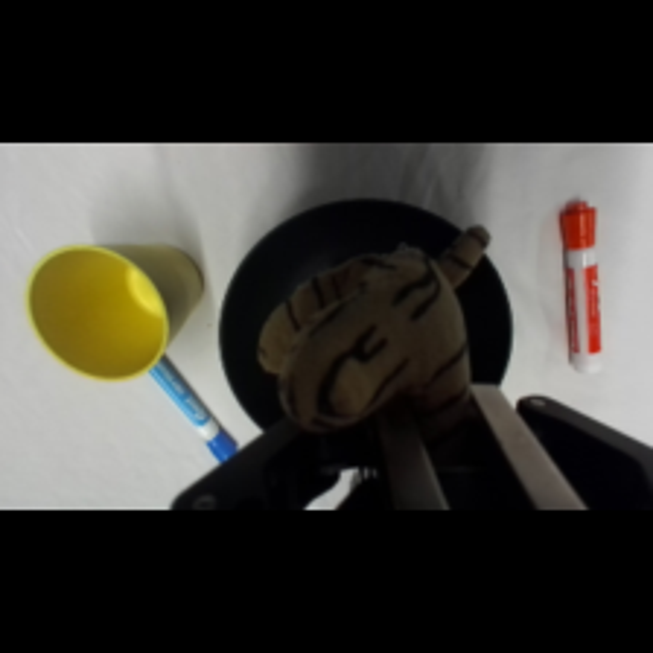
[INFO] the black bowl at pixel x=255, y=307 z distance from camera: 23.3 centimetres
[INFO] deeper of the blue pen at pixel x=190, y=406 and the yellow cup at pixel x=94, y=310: The blue pen
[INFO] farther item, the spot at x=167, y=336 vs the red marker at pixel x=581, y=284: The red marker at pixel x=581, y=284
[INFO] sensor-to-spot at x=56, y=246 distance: 26.2 centimetres
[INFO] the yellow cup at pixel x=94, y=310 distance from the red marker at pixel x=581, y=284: 33.2 centimetres
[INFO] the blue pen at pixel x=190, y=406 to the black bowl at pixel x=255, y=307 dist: 11.4 centimetres
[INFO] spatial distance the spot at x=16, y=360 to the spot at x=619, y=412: 50.2 centimetres
